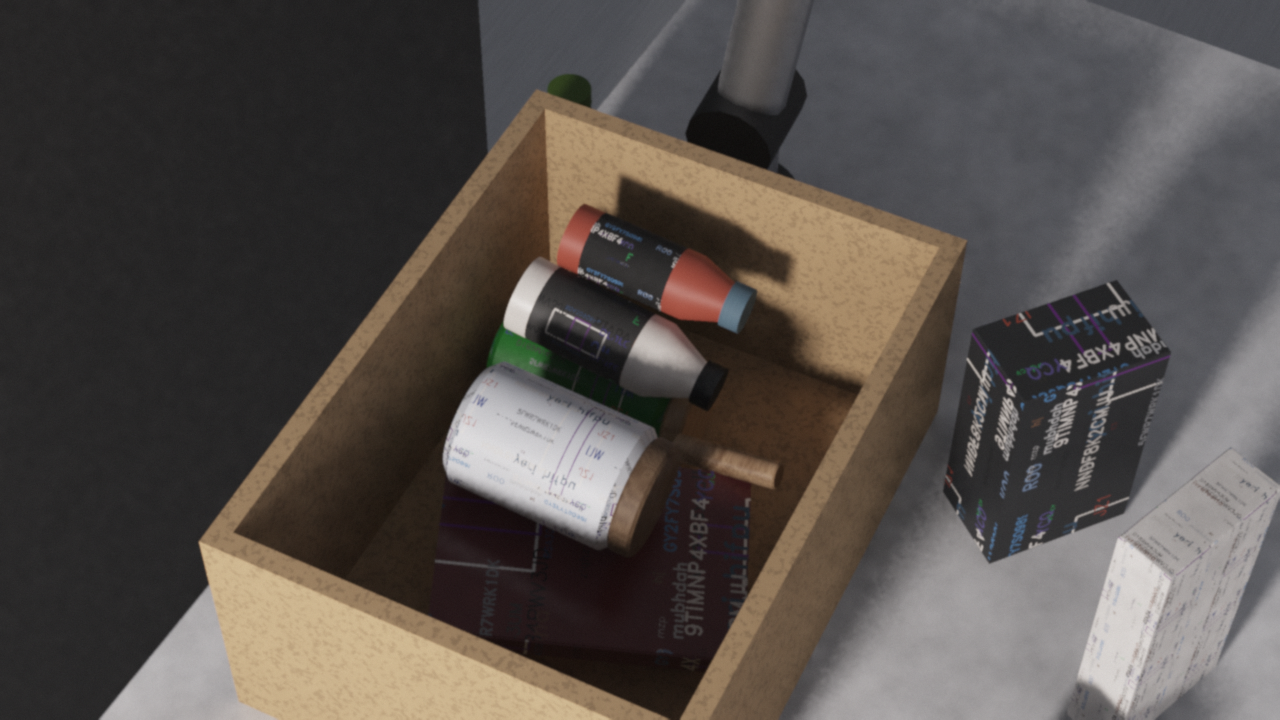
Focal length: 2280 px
Need the farther of the surface at (1098, 200) and the box at pixel (1174, 592) from the camera. Answer in JSON.
Answer: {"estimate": "surface at (1098, 200)"}
How far away does the jar at pixel (560, 459) sit from the point where this was shot? Measure in cm. Round it. Answer in JSON.
Answer: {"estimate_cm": 133}
How much more remote from the camera is the surface at (807, 472) than the surface at (455, 700)? Measure in cm. Round it. Answer in JSON.
Answer: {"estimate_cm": 24}
Depth of the bottle at pixel (610, 336) from the viewer? Measure in cm. Round it. Answer in JSON.
Answer: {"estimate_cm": 142}
Of the surface at (918, 148) and the surface at (505, 634), is the latter farther from the camera? Answer in JSON.
Answer: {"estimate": false}
